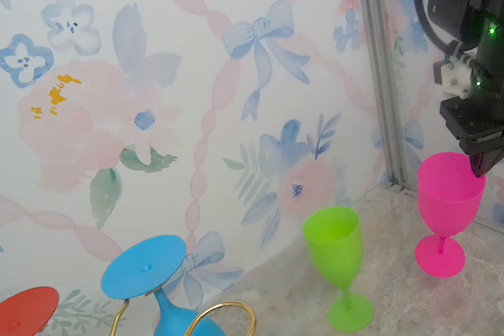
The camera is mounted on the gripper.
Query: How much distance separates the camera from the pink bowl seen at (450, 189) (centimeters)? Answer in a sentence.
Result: The distance between the lens and the pink bowl seen at (450, 189) is 57.0 cm.
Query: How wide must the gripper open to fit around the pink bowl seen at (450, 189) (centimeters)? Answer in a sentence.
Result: For the pink bowl seen at (450, 189), the width is 8.8 cm.
